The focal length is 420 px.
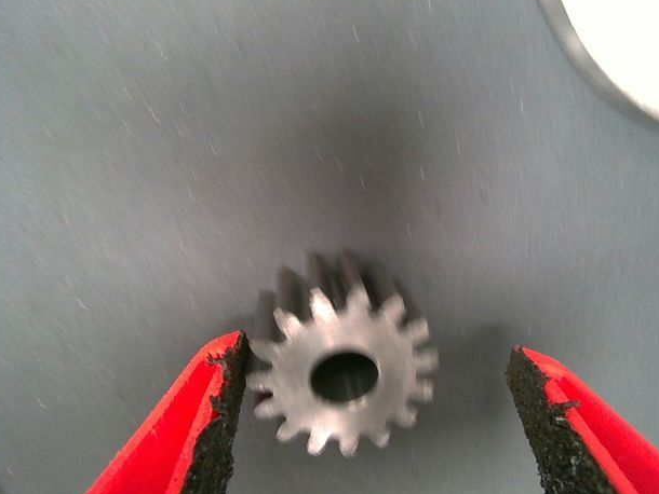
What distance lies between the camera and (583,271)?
116mm

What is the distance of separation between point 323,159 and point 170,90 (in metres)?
0.036

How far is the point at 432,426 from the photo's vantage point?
0.128 m

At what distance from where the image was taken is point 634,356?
0.128 metres

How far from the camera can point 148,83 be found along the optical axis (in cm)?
9.0

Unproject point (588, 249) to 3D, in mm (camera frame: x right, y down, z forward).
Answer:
(72, 1, 114)

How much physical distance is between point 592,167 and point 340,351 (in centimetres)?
8.1

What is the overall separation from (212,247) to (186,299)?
1.5 cm

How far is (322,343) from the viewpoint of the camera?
0.086 metres

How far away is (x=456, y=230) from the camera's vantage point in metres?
0.108

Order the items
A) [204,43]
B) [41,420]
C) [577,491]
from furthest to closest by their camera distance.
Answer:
[41,420], [204,43], [577,491]

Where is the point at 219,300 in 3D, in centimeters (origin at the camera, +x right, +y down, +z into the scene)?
(-2.8, 1.4, 10.7)

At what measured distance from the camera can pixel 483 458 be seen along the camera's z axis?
135 millimetres

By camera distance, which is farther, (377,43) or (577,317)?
(577,317)

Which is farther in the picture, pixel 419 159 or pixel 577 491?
pixel 419 159

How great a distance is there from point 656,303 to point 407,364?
88 millimetres

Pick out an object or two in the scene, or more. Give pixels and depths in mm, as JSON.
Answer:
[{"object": "bright silvery gear", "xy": [343, 378], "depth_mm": 93}]

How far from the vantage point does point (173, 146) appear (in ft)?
0.310
